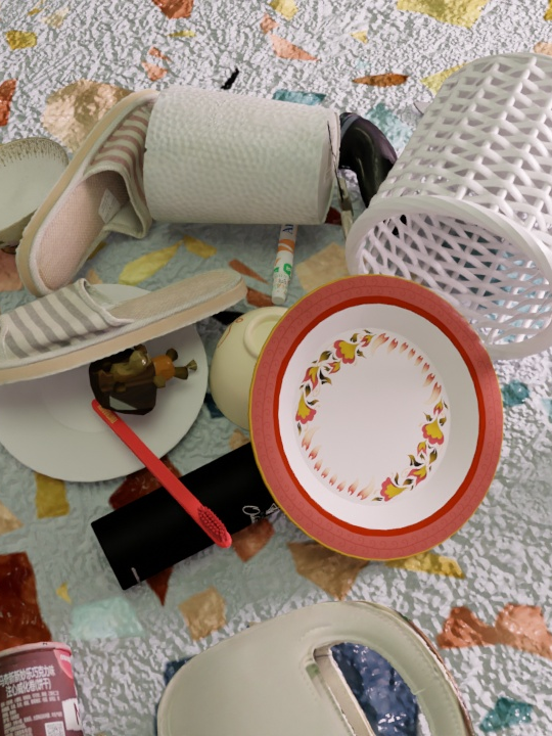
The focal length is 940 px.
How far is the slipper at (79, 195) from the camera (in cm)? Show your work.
Edges: (158, 94), (27, 289)
True span across the view ≈ 23.0 cm
Span in the image = √((158 - 27)² + (289 - 94)²) = 235 px
Distance from the camera = focal length · true span / span in the image = 940 · 23.0 / 235 = 92.0 cm
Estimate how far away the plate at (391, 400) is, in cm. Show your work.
Edges: (378, 274), (378, 561)
True span across the view ≈ 23.3 cm
Span in the image = 561 - 274 = 287 px
Distance from the camera = focal length · true span / span in the image = 940 · 23.3 / 287 = 76.3 cm
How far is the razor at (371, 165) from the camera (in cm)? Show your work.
Edges: (339, 116), (384, 181)
True span across the view ≈ 7.9 cm
Span in the image = √((384 - 339)² + (181 - 116)²) = 79 px
Distance from the camera = focal length · true span / span in the image = 940 · 7.9 / 79 = 94.0 cm
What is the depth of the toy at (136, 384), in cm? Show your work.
Edges: (94, 399), (195, 360)
True span across the view ≈ 9.5 cm
Span in the image = √((195 - 94)² + (399 - 360)²) = 108 px
Distance from the camera = focal length · true span / span in the image = 940 · 9.5 / 108 = 82.7 cm
